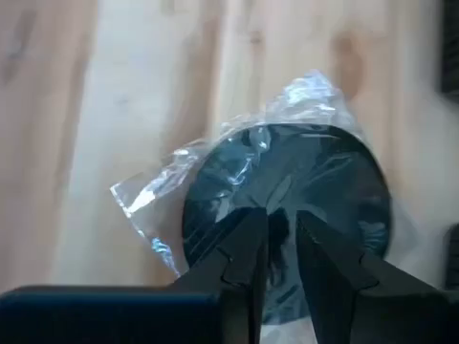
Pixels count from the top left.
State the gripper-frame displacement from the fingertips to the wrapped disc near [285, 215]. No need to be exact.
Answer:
right by 0 cm, up by 0 cm, forward by 1 cm
